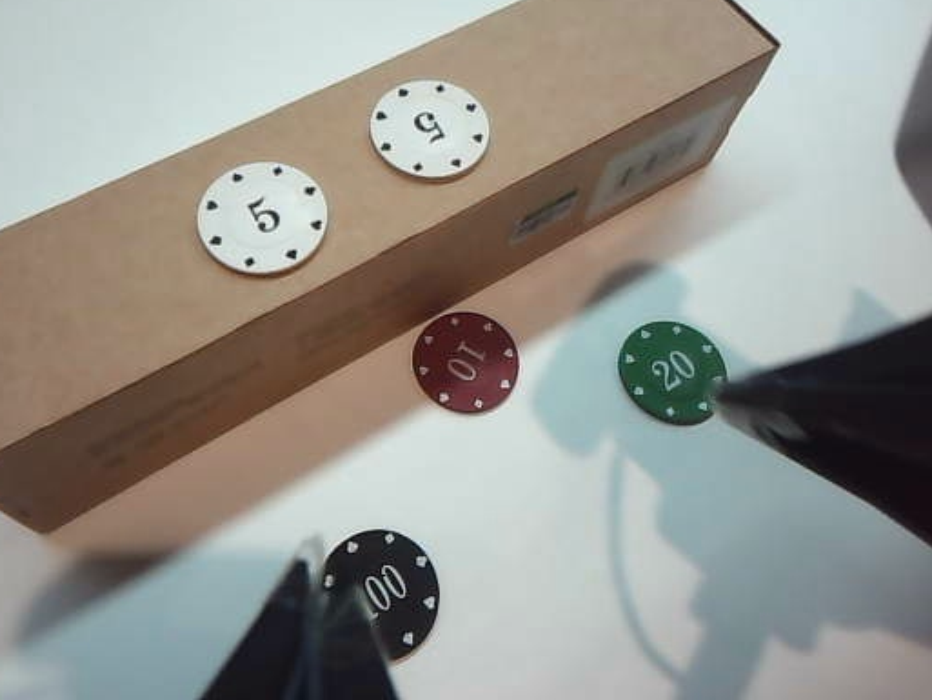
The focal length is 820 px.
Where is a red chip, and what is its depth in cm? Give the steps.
Pixel: (464, 353)
Edge pixels: (418, 338), (514, 386)
Span in the image = sqrt((514 - 418)**2 + (386 - 338)**2) = 107 px
Real span ~ 3.9 cm
Distance from the camera = focal length * real span / span in the image = 820 * 3.9 / 107 = 29.9 cm
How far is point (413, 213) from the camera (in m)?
0.250
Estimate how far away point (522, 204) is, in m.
0.273
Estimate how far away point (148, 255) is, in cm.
23.9
